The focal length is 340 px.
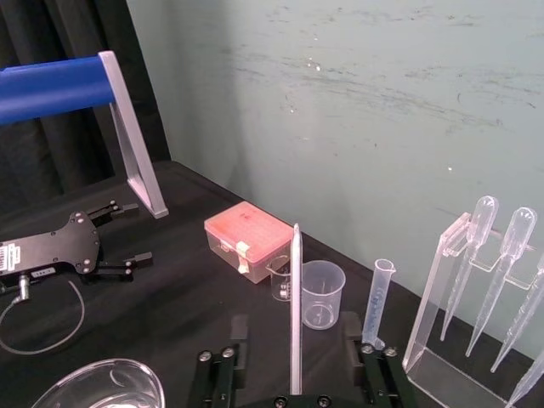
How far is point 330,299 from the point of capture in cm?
37.0

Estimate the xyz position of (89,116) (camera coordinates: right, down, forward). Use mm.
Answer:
(-551, -275, 986)

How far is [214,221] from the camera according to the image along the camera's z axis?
0.51m

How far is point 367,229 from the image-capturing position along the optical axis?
0.82 meters

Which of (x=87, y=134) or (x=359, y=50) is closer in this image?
(x=359, y=50)

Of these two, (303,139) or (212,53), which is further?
(212,53)

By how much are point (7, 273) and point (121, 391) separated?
18.6 centimetres

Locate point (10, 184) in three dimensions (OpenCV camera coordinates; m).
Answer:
(-0.799, -0.074, 1.001)

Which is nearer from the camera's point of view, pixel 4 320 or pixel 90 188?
pixel 4 320

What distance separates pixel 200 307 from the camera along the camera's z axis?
44.2cm

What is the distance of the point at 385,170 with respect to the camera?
71.1 centimetres

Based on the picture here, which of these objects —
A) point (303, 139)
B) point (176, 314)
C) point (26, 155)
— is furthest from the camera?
point (26, 155)

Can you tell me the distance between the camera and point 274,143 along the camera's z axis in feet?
3.11

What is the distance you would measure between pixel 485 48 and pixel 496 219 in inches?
11.04

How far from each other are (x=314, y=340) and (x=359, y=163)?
0.47 m

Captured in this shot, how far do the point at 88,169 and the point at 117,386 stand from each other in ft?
3.04

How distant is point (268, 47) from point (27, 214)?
2.109 feet

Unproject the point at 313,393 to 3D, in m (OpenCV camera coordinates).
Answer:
(0.039, 0.190, 0.343)

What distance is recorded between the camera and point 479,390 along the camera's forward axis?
0.33 m

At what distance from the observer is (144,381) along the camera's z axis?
254mm

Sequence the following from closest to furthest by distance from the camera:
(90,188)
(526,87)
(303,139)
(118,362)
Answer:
(118,362) < (526,87) < (90,188) < (303,139)

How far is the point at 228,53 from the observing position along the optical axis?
3.055ft

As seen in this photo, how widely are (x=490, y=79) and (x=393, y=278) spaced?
1.606ft
